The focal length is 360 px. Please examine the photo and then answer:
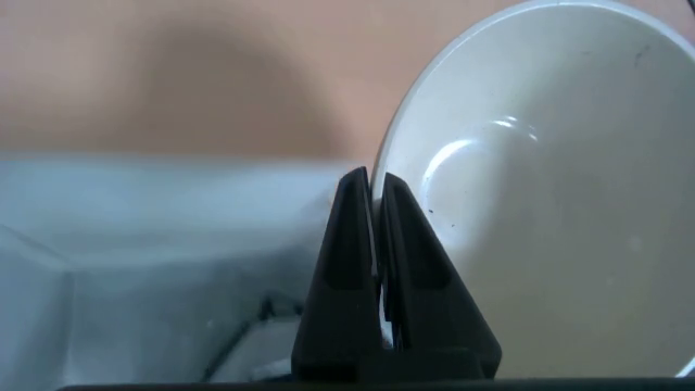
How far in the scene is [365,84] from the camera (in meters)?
0.26

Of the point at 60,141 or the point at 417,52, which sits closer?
the point at 60,141

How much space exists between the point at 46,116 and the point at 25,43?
3.7cm

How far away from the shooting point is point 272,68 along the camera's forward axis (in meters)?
0.23

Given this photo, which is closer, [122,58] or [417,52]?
[122,58]

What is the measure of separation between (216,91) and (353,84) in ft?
0.32

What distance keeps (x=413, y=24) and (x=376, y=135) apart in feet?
0.38

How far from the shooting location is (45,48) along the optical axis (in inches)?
6.76

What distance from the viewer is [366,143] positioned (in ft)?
0.83

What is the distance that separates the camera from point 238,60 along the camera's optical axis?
218mm

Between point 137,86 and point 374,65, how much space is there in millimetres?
160

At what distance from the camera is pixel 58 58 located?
0.569 ft

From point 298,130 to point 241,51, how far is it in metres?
0.06

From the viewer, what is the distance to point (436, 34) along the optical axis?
0.31 metres

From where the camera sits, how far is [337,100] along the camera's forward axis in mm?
245

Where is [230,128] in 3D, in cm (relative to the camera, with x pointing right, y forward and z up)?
(-6.7, 20.6, 4.2)

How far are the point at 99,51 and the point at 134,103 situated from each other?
0.03m

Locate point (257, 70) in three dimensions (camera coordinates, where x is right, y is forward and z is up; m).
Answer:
(-0.056, 0.222, 0.082)

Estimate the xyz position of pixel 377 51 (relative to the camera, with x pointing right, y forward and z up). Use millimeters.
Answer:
(24, 273, 114)

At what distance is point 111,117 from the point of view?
0.18m

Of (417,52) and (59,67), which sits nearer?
(59,67)
